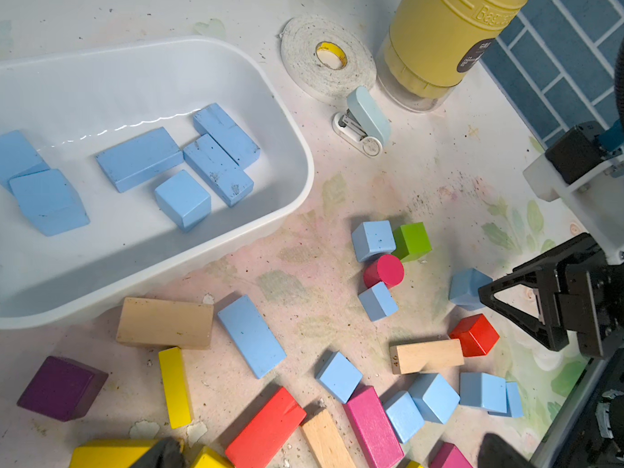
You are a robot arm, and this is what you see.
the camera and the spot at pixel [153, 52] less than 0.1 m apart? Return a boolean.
false
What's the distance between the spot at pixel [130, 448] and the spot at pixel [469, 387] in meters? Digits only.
0.288
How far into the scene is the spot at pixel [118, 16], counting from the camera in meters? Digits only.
0.341
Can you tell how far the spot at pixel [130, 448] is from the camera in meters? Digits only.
0.186
